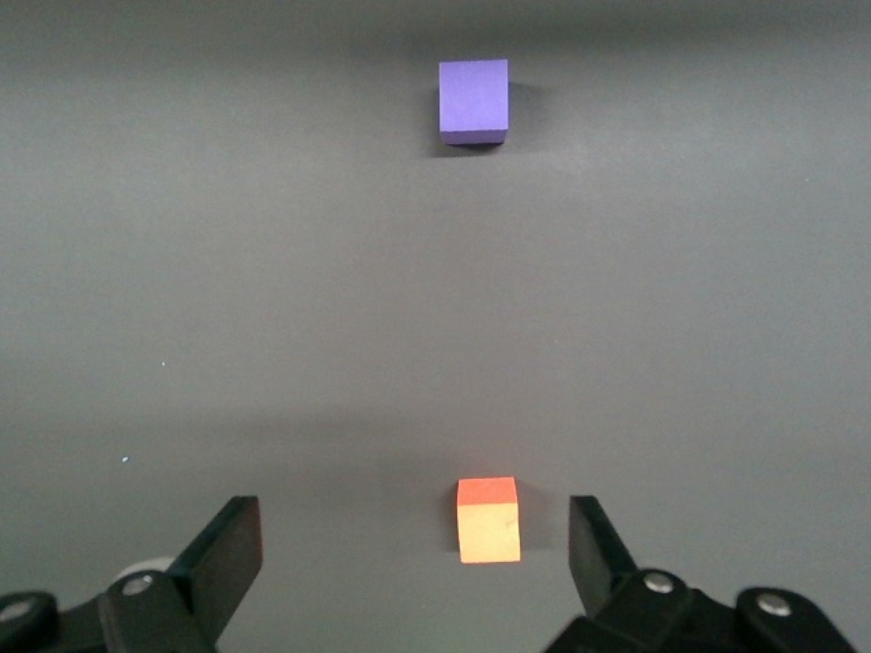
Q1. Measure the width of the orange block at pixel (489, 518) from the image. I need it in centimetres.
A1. 6.3 cm, roughly.

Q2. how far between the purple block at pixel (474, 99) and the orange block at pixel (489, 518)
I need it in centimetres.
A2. Just about 40.1 cm.

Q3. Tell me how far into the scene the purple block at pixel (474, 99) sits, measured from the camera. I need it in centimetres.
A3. Its depth is about 47.0 cm.

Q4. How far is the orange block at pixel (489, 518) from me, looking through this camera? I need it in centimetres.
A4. That's 52.9 cm.

